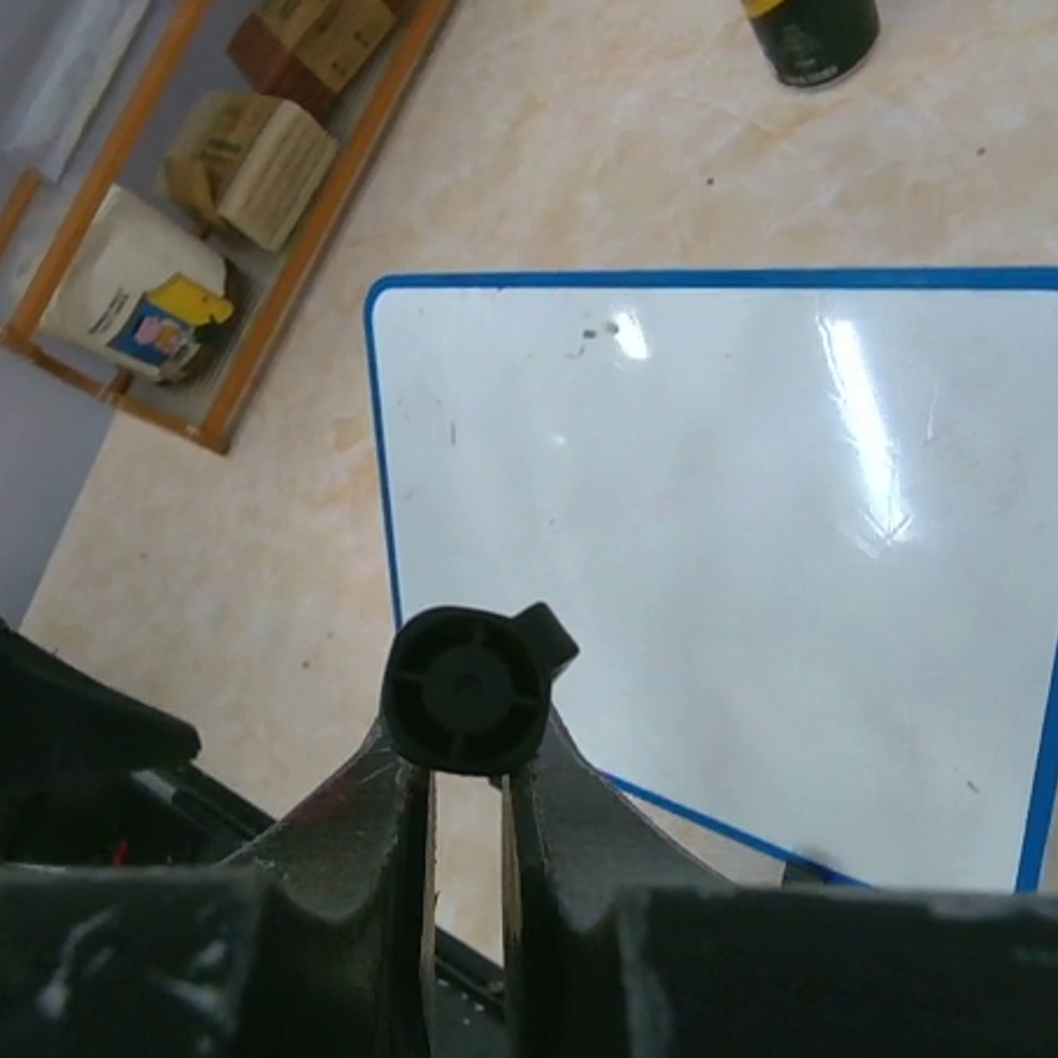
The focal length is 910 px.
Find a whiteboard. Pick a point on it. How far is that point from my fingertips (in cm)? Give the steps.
Where the fingertips would meet: pixel (479, 689), depth ≈ 14.9 cm
Whiteboard: pixel (798, 498), depth ≈ 29.3 cm
Forward = object depth - fingertip depth = 29.3 - 14.9 = 14.4 cm
Right of the fingertips ≈ 9.9 cm
Down from the fingertips ≈ -4.2 cm
Straight-line distance = √(forward² + right² + down²) = √(14.4² + 9.9² + (-4.2)²) = 18.0 cm
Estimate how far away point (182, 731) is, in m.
0.347
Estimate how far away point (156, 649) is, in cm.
66.2
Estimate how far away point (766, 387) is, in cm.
29.1
